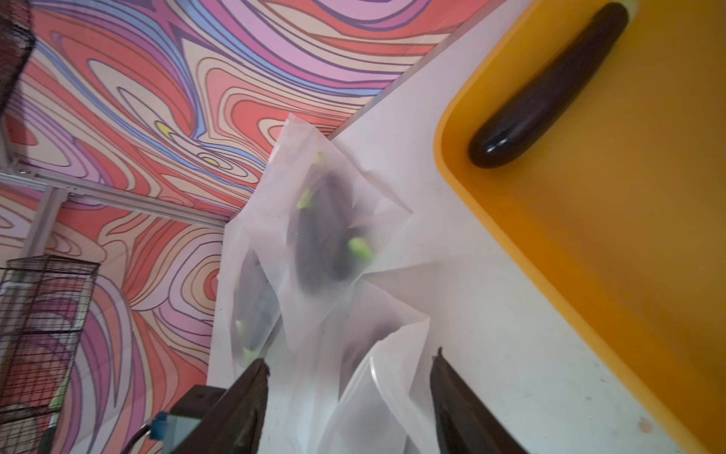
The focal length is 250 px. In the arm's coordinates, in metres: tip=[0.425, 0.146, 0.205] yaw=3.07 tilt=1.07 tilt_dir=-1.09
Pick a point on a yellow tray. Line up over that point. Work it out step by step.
Yellow tray: at (603, 210)
Going straight down, the gripper lands at: (503, 352)
Offset right in the image ≈ 0.089 m
Offset up in the image ≈ 0.096 m
Image right, in the arm's axes = (cos(yaw), sin(yaw)) = (cos(3.07), sin(3.07)) = (-0.997, 0.072)
Image up, in the arm's axes = (-sin(yaw), cos(yaw)) = (-0.072, -0.997)
Move = offset right * image right + offset up * image up = 0.089 * (-0.997, 0.072) + 0.096 * (-0.072, -0.997) = (-0.096, -0.089) m
New position = tip + move = (0.425, 0.146) + (-0.096, -0.089) = (0.329, 0.057) m
Length of the move = sqrt((-0.096)^2 + (-0.089)^2) = 0.131 m
Already lined up (within 0.02 m)? 0.131 >= 0.02, so no
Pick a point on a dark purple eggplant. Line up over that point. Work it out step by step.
Dark purple eggplant: at (525, 117)
Going straight down, the gripper lands at: (503, 352)
Offset right in the image ≈ 0.063 m
Offset up in the image ≈ 0.175 m
Image right, in the arm's axes = (cos(yaw), sin(yaw)) = (cos(3.07), sin(3.07)) = (-0.997, 0.072)
Image up, in the arm's axes = (-sin(yaw), cos(yaw)) = (-0.072, -0.997)
Move = offset right * image right + offset up * image up = 0.063 * (-0.997, 0.072) + 0.175 * (-0.072, -0.997) = (-0.075, -0.170) m
New position = tip + move = (0.425, 0.146) + (-0.075, -0.170) = (0.350, -0.024) m
Length of the move = sqrt((-0.075)^2 + (-0.170)^2) = 0.186 m
Already lined up (within 0.02 m)? 0.186 >= 0.02, so no
